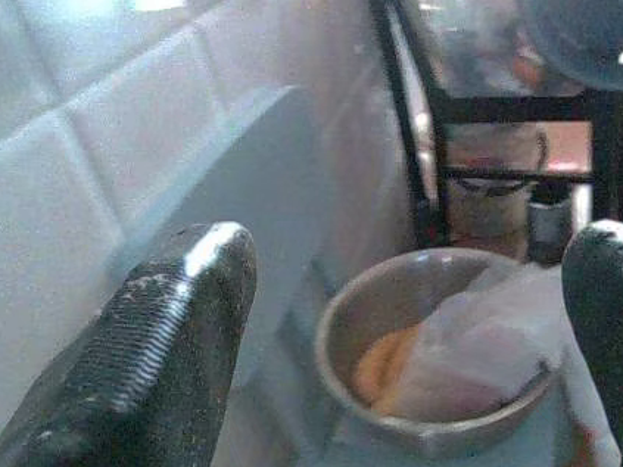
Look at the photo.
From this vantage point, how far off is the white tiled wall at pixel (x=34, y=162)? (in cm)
40.9 cm
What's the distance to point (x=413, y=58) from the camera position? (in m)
1.030 m
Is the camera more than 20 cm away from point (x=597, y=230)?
nope
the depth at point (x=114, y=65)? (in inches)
18.6 in
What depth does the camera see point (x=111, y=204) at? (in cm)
46.9 cm
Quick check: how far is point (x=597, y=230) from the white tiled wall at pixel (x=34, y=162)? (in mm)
390 mm
